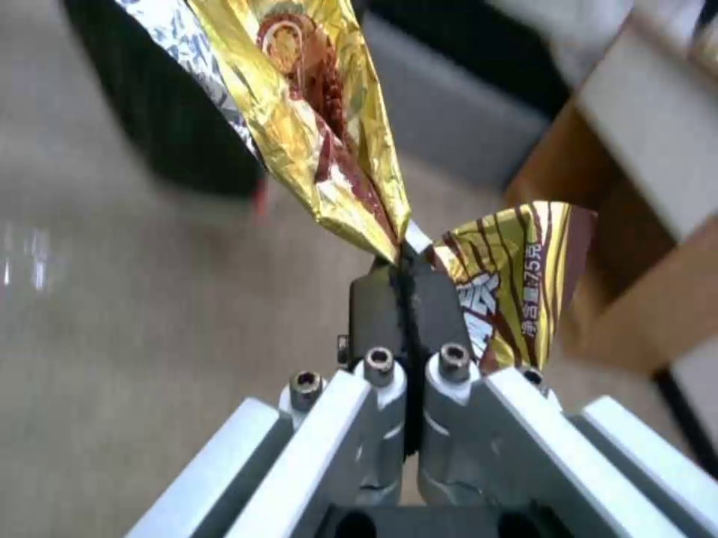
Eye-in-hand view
Is the gap between the camera and the surface at (136, 413) smaller than 60 cm? (Y/N) Answer: Y
Compare the surface at (624, 199) with the surface at (59, 285): which one is closer to the camera? Use a full sentence. Answer: Between the surface at (59, 285) and the surface at (624, 199), the nearer to the camera turns out to be the surface at (59, 285).
Calculate the distance from the surface at (282, 199) to the surface at (136, 413). Report lengths in centimeters. Use a full sentence. Answer: Measured point to point, the surface at (282, 199) and the surface at (136, 413) are 35.6 cm apart.
whats closer to the camera the surface at (63, 504) or the surface at (651, 179)
Use a full sentence. Answer: From the camera's viewpoint, the closer of the surface at (63, 504) and the surface at (651, 179) is the surface at (63, 504).
Calculate the distance from the surface at (450, 207) to the surface at (59, 285). Report lengths in centimeters. Use a full sentence. Answer: The direct distance between the surface at (450, 207) and the surface at (59, 285) works out to 77.9 cm.
